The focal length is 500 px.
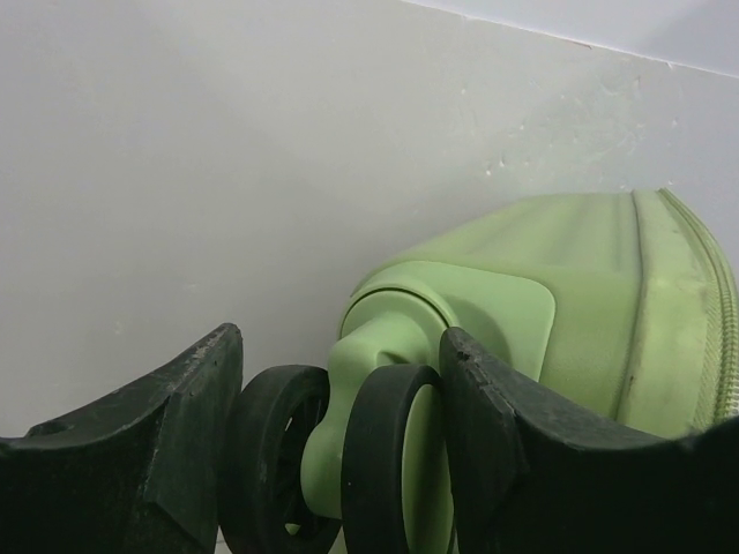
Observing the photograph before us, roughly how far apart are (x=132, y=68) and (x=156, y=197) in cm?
9.2

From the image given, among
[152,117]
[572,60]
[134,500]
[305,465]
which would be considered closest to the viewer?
[134,500]

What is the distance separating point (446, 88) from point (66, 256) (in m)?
0.33

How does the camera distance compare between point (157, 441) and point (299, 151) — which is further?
point (299, 151)

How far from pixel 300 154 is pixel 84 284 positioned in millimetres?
200

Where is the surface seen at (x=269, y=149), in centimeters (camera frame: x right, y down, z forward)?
(-7.8, -9.9, 38.3)

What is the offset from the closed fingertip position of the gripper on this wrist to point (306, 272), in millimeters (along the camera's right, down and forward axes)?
(-46, -22, 291)

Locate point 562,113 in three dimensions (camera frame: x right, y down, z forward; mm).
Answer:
(170, -145, 449)

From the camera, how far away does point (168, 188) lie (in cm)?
37.1

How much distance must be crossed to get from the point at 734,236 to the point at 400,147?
43.6 centimetres

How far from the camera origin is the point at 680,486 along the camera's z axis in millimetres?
43

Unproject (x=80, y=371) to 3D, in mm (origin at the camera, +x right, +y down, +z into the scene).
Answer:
(-250, 81, 415)

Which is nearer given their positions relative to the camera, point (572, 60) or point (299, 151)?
point (299, 151)

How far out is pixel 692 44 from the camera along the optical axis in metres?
0.46

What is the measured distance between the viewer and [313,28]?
1.171 ft

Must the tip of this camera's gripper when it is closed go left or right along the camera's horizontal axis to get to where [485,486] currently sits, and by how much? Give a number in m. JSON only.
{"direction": "right", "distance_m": 0.030}

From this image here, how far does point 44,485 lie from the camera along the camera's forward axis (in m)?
0.05

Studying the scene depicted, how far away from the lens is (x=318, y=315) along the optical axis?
465 mm

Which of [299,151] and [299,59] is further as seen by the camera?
[299,151]

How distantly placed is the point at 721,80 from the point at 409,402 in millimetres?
537

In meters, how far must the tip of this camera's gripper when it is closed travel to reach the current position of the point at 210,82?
0.28

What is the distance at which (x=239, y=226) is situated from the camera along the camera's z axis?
40.3cm

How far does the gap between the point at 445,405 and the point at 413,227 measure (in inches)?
13.28

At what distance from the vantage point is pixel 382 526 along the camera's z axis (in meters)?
0.10

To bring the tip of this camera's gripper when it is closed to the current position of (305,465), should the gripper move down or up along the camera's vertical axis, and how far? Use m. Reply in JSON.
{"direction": "down", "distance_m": 0.027}

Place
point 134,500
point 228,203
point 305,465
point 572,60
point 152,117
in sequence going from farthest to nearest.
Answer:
point 572,60 → point 228,203 → point 152,117 → point 305,465 → point 134,500

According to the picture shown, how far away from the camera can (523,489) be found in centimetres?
7.1
